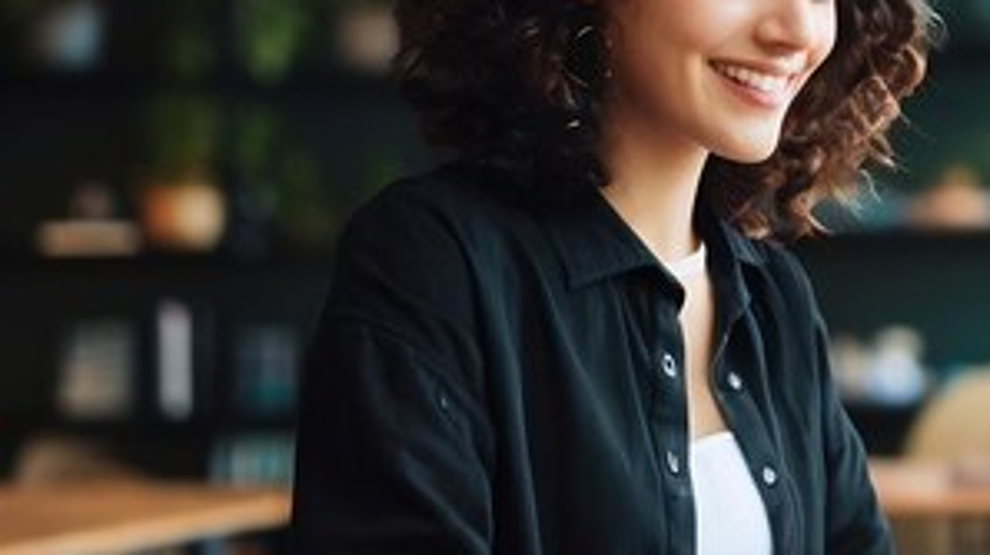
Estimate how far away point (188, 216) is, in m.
6.047
